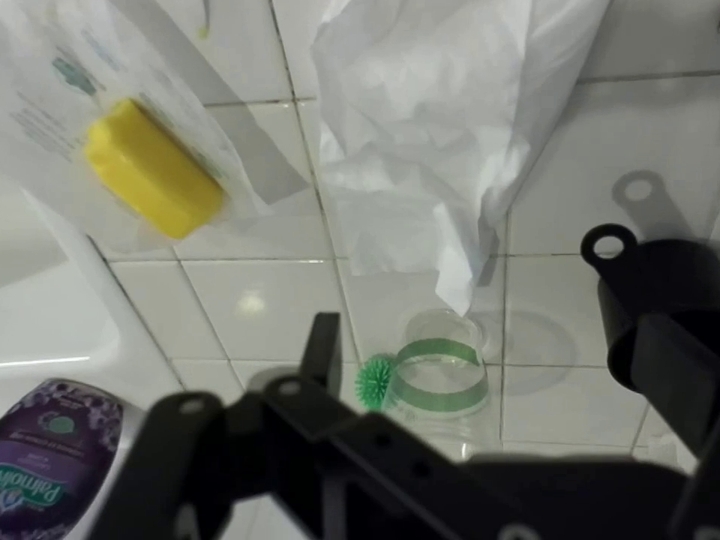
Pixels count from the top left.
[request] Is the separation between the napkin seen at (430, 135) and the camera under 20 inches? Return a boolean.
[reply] true
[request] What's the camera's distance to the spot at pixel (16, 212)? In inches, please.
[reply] 26.1
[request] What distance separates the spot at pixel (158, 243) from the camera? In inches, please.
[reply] 13.1
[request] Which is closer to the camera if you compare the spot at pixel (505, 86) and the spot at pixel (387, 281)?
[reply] spot at pixel (505, 86)
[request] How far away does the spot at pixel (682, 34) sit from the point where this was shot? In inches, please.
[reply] 9.4
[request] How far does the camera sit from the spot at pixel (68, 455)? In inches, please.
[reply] 19.6
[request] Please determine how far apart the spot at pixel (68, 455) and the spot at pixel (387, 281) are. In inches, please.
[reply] 13.3
